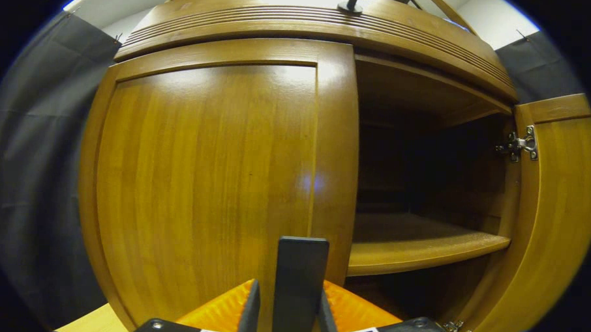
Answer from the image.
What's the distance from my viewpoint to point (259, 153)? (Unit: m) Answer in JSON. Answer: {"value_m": 0.150}
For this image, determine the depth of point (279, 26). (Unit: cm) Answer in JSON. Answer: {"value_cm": 15.9}
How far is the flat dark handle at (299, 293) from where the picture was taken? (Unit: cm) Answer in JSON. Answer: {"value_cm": 10.5}
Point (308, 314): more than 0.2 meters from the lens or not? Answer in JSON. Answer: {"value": false}
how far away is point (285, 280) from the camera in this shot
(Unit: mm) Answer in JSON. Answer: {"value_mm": 107}
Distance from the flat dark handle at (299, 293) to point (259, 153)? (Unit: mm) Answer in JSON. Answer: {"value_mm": 113}
